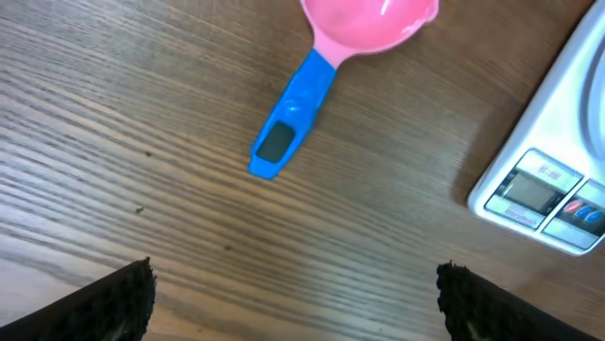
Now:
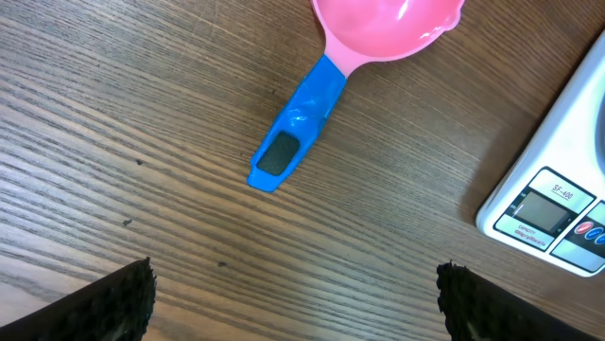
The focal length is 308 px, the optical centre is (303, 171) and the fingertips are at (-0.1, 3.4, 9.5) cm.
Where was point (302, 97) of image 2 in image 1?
[295, 88]
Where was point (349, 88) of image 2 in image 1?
[340, 80]
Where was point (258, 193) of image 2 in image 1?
[259, 180]
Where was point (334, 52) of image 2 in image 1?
[322, 46]
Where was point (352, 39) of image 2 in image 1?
[339, 33]
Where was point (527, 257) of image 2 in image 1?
[520, 237]
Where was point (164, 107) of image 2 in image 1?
[169, 103]
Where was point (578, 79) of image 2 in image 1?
[561, 62]
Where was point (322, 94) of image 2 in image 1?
[314, 85]
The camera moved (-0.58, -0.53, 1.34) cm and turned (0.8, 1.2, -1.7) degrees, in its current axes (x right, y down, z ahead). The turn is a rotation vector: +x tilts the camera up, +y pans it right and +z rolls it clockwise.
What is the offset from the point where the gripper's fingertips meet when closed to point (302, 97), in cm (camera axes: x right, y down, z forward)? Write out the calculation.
Same point in image 1: (295, 88)
Lens distortion: small
Corrected for the turn = (295, 88) rotated by (-0.8, -1.2, 1.7) degrees = (291, 92)
Shift in x = 291 − 302 = -11 px
Pixels from centre = 291 − 303 = -12 px
Depth = (focal length × move right − pixels from centre × move ahead) ÷ shift = (308 × (-0.58) − (-12) × 1.34) ÷ (-11) = (-178.64 − (-16.08)) ÷ (-11) = -162.56 ÷ (-11) = 14.8 cm
Right of the camera = (x − centre x) × depth ÷ focal length = (302 − 303) × 14.8 ÷ 308 = 0.0 cm
Down from the camera = (y − centre y) × depth ÷ focal length = (97 − 171) × 14.8 ÷ 308 = -3.6 cm
Offset = (right, down, depth) − fingertips = (0.0, -3.6, 14.8) − (-0.1, 3.4, 9.5) = (0.1, -7.0, 5.3) cm
Is that point where the fingertips would close? no
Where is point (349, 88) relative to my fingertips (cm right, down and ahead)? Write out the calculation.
Same point in image 1: (340, 80)
Lens distortion: small
Corrected for the turn = (340, 80) rotated by (-0.8, -1.2, 1.7) degrees = (336, 86)
Shift in x = 336 − 349 = -13 px
Pixels from centre = 336 − 303 = 33 px
Depth = (focal length × move right − pixels from centre × move ahead) ÷ shift = (308 × (-0.58) − 33 × 1.34) ÷ (-13) = (-178.64 − 44.22) ÷ (-13) = -222.86 ÷ (-13) = 17.1 cm
Right of the camera = (x − centre x) × depth ÷ focal length = (349 − 303) × 17.1 ÷ 308 = 2.6 cm
Down from the camera = (y − centre y) × depth ÷ focal length = (88 − 171) × 17.1 ÷ 308 = -4.6 cm
Offset = (right, down, depth) − fingertips = (2.6, -4.6, 17.1) − (-0.1, 3.4, 9.5) = (2.7, -8.0, 7.6) cm
Is that point where the fingertips would close? no
